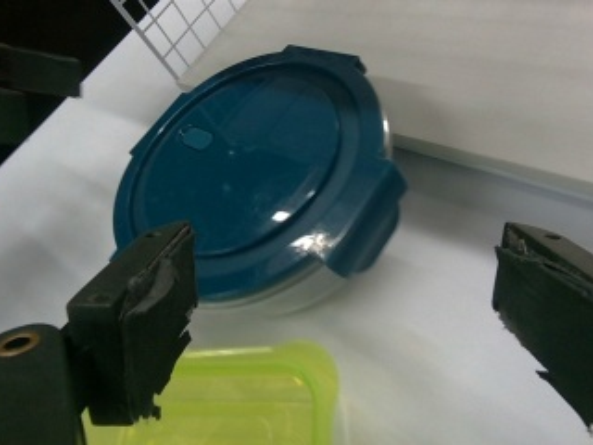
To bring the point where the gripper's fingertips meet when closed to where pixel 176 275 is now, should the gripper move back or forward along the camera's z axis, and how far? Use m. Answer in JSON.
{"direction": "back", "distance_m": 0.028}

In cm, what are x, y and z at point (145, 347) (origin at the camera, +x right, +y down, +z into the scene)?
(-2.6, 2.2, 7.1)

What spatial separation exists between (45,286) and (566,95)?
370 mm

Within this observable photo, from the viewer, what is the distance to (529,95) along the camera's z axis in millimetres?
213

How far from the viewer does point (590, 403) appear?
0.215 feet

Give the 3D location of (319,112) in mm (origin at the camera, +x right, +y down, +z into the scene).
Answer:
(11, -53, 192)

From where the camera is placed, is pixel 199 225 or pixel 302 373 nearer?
pixel 302 373

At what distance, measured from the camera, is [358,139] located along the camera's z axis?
0.17 m

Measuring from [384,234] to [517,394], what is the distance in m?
0.09

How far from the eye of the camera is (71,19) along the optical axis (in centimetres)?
89.6

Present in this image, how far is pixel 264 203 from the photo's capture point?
0.18 m

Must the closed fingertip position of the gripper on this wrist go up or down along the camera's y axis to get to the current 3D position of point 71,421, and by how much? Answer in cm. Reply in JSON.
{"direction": "down", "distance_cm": 1.8}

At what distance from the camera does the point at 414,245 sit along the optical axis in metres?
0.21

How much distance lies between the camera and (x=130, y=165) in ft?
0.76

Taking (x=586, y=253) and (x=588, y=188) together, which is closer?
(x=586, y=253)

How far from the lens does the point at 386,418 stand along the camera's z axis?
17.9cm

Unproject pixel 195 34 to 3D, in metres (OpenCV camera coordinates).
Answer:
(-0.104, -0.194, 0.417)

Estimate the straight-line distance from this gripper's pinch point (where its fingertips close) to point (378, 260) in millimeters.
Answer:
111

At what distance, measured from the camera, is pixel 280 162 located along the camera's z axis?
0.18 metres

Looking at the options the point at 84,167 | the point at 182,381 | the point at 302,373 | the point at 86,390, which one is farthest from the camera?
the point at 84,167

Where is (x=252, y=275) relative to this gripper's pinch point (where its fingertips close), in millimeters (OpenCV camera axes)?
(-30, 15, 51)

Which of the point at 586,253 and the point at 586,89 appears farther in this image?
the point at 586,89

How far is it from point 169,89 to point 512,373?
1.179ft

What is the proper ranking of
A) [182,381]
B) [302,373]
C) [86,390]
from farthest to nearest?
[182,381]
[302,373]
[86,390]

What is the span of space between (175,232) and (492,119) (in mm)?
191

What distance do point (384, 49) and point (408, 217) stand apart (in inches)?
5.09

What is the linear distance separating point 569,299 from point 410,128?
17.9 cm
